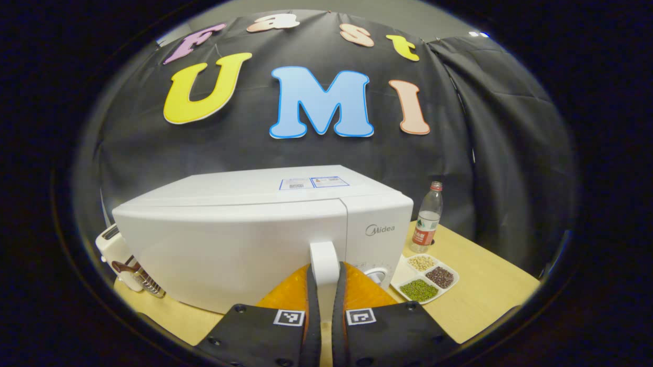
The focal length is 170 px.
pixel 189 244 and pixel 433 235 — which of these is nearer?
pixel 189 244

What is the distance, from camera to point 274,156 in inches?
19.83

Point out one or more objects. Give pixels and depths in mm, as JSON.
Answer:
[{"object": "white box-shaped microwave oven", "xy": [259, 226], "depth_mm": 128}, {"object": "food tray", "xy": [425, 271], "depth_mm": 310}]

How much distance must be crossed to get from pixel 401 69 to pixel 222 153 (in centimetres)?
84.9

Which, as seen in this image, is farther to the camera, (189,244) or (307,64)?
(307,64)

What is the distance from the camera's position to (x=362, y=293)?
87 millimetres

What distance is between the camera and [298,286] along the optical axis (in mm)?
98

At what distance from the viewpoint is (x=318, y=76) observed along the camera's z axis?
0.486m

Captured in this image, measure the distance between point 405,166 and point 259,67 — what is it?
703 millimetres

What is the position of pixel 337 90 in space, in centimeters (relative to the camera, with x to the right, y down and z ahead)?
(3.8, -37.4, 50.8)

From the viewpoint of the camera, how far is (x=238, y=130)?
45.0 cm

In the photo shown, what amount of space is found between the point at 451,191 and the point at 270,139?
85.2cm

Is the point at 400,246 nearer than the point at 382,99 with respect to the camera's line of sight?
Yes

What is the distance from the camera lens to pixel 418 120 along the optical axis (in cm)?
61.1

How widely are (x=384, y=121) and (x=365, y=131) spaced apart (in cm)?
10.2

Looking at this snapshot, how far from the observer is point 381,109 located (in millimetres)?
564

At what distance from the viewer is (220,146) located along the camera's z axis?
441 mm

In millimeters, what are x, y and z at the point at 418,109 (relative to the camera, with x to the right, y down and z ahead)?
(410, -381, 605)
